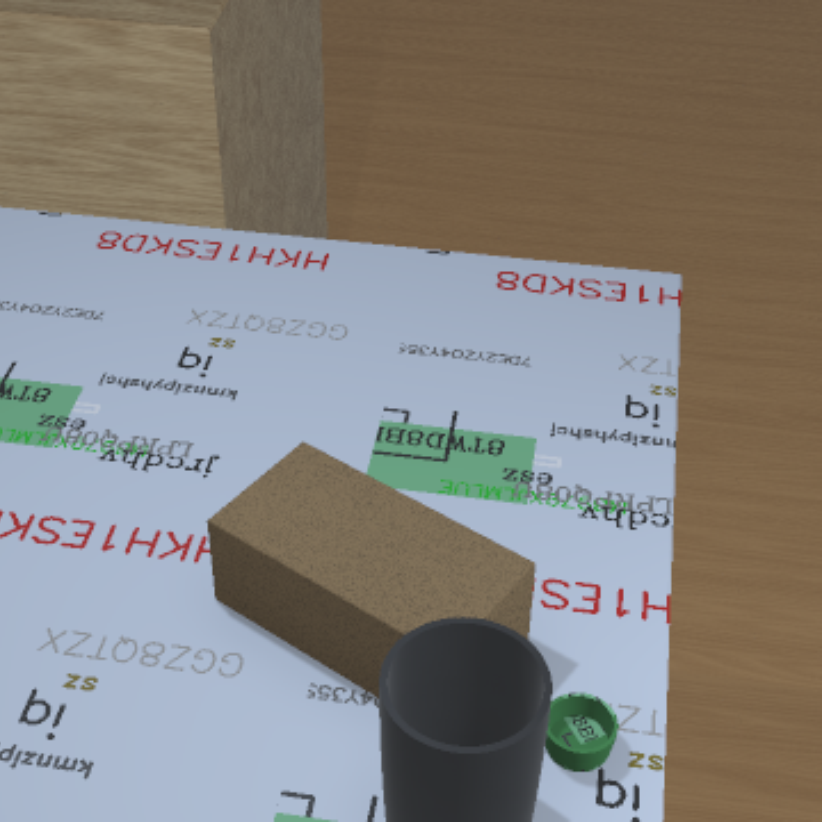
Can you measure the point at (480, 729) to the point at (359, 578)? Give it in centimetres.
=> 11.4
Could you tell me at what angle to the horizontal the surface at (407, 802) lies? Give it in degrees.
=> 88
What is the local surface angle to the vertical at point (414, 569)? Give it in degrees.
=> 90
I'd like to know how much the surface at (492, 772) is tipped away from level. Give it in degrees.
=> 89
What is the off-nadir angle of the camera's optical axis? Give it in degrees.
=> 50
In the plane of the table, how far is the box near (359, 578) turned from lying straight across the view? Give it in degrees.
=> 37
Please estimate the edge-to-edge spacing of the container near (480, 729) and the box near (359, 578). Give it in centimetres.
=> 1.4
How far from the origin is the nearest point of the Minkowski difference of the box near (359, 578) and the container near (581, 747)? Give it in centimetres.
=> 4.5
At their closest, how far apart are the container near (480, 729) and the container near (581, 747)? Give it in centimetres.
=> 2.6
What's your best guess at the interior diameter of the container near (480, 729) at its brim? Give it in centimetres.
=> 8.0
